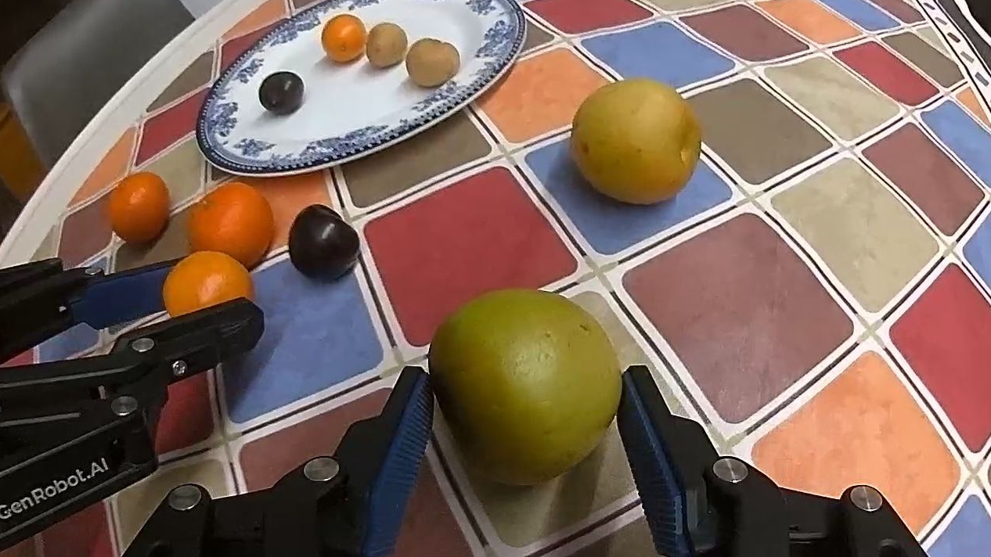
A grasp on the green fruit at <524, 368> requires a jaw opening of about 4 centimeters.
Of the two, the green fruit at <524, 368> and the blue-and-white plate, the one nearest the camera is the green fruit.
